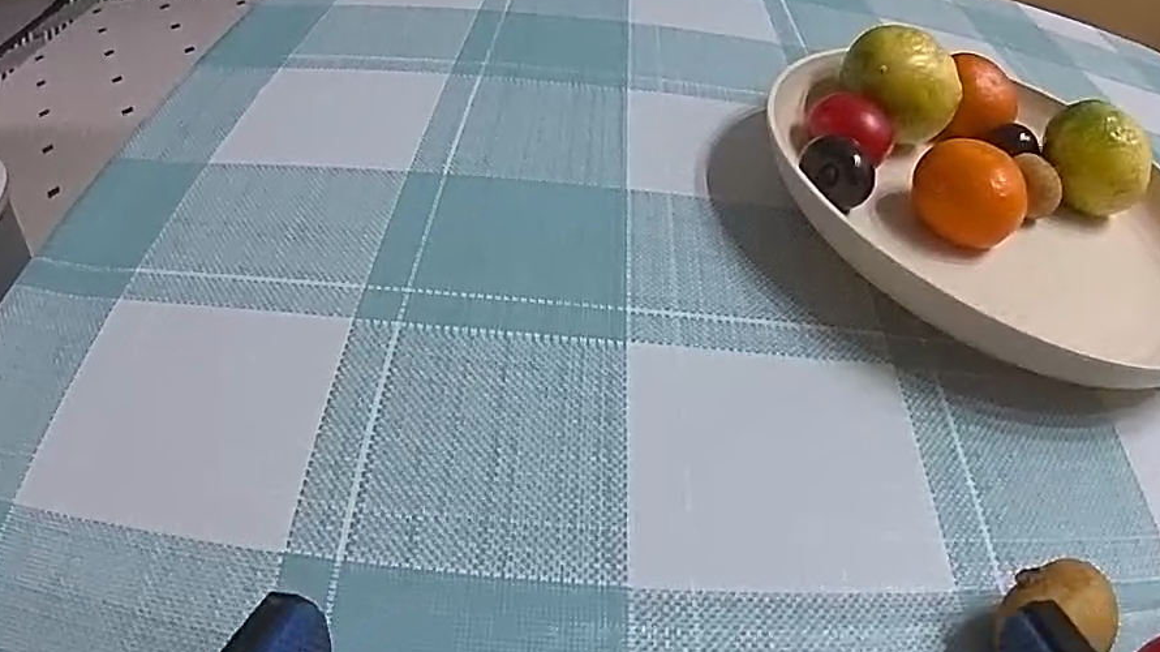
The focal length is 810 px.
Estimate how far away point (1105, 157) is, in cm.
27.2
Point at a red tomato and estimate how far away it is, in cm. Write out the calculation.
Location: (838, 115)
Endpoints: (813, 106), (895, 141)
Size in pixels = sqrt((895 - 813)^2 + (141 - 106)^2) = 89 px
True size ≈ 3.2 cm
Depth = focal length * true size / size in pixels = 810 * 3.2 / 89 = 29.1 cm
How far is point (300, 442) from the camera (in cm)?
17.6
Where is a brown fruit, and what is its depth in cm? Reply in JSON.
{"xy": [1077, 579], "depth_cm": 15.0}
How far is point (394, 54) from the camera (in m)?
0.316
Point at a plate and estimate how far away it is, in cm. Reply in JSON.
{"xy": [1135, 297], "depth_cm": 26.9}
